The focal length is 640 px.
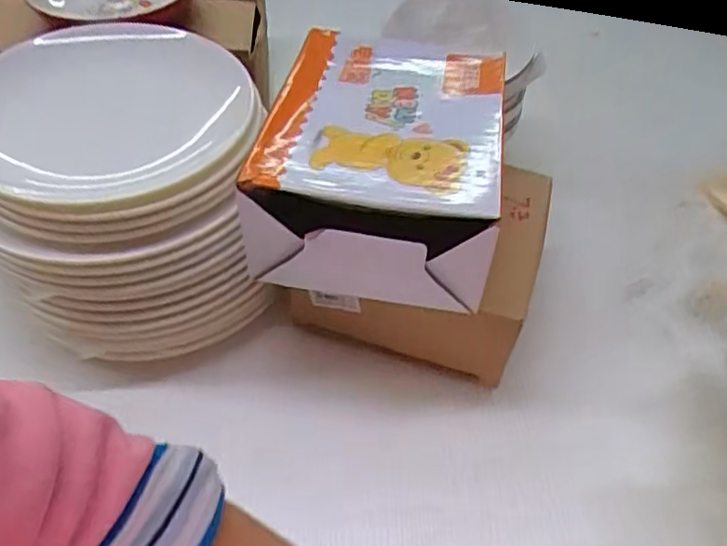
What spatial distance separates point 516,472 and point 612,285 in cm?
22.0

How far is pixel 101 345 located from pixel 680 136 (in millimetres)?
657

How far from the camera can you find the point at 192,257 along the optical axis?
0.494 meters

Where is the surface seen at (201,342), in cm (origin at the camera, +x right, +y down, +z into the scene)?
(-13.7, 5.9, 53.9)

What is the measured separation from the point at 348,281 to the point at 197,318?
0.477 feet

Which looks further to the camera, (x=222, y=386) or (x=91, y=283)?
(x=222, y=386)

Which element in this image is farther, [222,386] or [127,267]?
[222,386]

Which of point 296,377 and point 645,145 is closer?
point 296,377

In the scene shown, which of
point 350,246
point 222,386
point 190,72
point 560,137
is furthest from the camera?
point 560,137

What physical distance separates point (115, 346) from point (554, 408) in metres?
0.360

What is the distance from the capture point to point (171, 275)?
495mm

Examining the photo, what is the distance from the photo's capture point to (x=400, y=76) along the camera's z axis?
21.34 inches

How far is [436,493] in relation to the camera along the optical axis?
476 millimetres

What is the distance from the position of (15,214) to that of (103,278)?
0.076 m

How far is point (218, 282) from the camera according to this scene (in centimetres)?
51.3

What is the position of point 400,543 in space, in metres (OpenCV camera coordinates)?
(0.028, 0.201, 0.474)

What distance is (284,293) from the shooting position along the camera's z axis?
1.751ft

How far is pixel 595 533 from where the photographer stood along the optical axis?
498 millimetres

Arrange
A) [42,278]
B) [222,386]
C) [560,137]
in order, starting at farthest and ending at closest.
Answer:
[560,137] → [222,386] → [42,278]

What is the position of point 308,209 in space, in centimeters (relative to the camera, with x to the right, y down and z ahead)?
(-4.1, -4.8, 47.6)

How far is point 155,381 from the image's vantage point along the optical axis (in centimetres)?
53.7

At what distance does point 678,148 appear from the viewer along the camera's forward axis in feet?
2.452

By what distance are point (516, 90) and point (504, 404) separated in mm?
294
